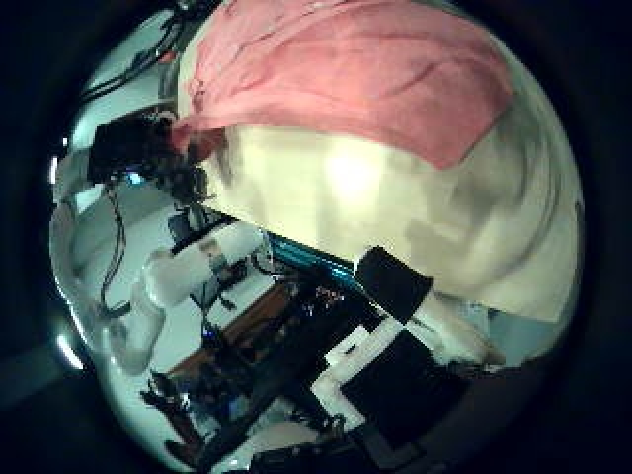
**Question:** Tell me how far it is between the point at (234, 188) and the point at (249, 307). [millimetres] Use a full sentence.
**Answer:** Measured point to point, the point at (234, 188) and the point at (249, 307) are 1499 mm apart.

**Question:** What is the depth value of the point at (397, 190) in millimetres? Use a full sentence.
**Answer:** The point at (397, 190) has a depth from the camera of 126 mm.

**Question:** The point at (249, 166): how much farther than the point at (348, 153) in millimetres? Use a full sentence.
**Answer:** The distance from the camera to the point at (249, 166) exceeds that to the point at (348, 153) by 103 mm.

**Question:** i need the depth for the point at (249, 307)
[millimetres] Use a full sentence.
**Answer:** The depth of the point at (249, 307) is 1417 mm.

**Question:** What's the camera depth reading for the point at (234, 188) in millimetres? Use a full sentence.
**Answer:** Seen from the camera, the point at (234, 188) lies at a depth of 309 mm.

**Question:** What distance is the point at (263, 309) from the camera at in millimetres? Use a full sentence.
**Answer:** The camera is separated from the point at (263, 309) by 1451 mm.

